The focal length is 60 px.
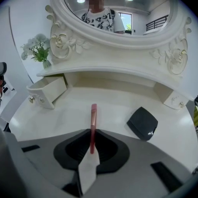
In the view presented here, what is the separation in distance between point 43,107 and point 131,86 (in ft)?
1.192

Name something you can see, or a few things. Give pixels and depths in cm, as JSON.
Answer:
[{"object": "open drawer", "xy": [47, 91], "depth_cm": 13.1}]

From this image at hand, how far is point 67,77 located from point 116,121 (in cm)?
22.5

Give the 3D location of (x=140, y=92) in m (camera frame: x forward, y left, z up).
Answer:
(0.218, -0.172, 0.028)

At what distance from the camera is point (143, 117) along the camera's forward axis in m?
0.122

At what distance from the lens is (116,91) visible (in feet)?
0.713

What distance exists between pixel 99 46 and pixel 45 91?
0.245 m

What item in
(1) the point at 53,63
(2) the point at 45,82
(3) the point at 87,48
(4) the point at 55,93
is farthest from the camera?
(1) the point at 53,63

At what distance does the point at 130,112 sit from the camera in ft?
0.513

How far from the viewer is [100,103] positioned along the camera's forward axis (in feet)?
0.578

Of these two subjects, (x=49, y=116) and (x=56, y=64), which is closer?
(x=49, y=116)

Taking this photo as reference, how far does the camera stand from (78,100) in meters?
0.182

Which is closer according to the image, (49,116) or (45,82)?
(49,116)

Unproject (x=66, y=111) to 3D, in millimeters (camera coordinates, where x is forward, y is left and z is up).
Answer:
(154, 97, -36)

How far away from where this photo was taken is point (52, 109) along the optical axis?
154mm

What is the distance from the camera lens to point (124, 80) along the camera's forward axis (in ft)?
0.874

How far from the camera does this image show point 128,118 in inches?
5.62

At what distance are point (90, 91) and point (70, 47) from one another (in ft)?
0.714
